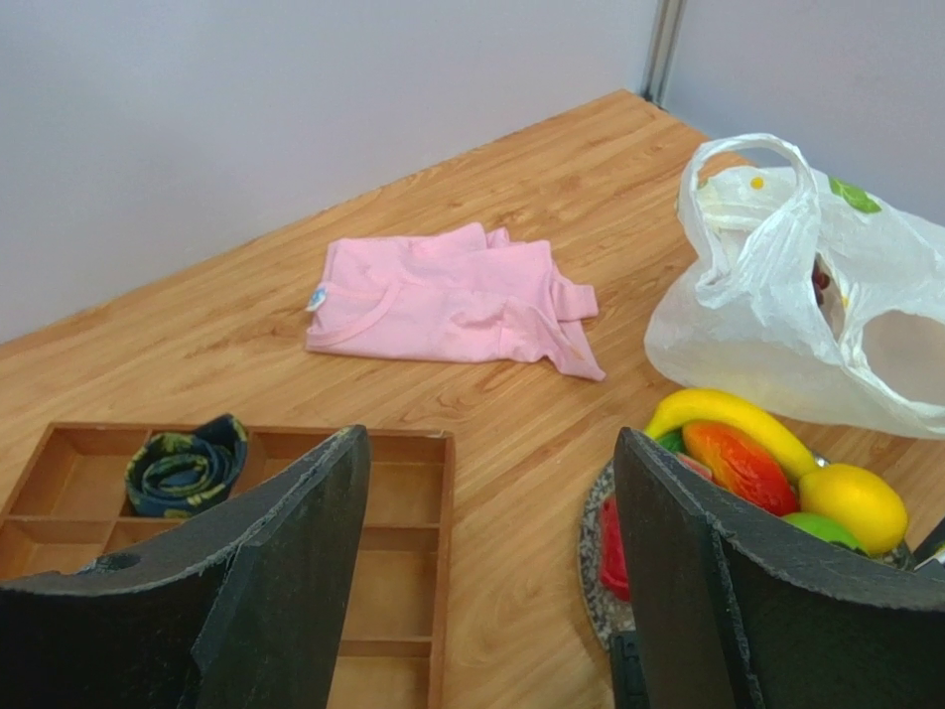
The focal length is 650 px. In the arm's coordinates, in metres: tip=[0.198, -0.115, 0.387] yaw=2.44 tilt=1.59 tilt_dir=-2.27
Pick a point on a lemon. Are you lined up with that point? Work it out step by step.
Lemon: pixel (845, 493)
Spot straight below the gripper: below the image
Offset right in the image: about 0.273 m
Offset up in the image: about 0.167 m
Image right, in the arm's axes = (cos(yaw), sin(yaw)) = (cos(2.44), sin(2.44)) = (-0.764, 0.645)
Image up, in the arm's axes = (-sin(yaw), cos(yaw)) = (-0.645, -0.764)
Move = offset right * image right + offset up * image up = 0.273 * (-0.764, 0.645) + 0.167 * (-0.645, -0.764) = (-0.316, 0.048) m
New position = tip + move = (0.198, -0.115) + (-0.316, 0.048) = (-0.118, -0.067) m
Length of the move = sqrt((-0.316)^2 + 0.048^2) = 0.320 m
Lined up (within 0.02 m)? 0.320 >= 0.02, so no
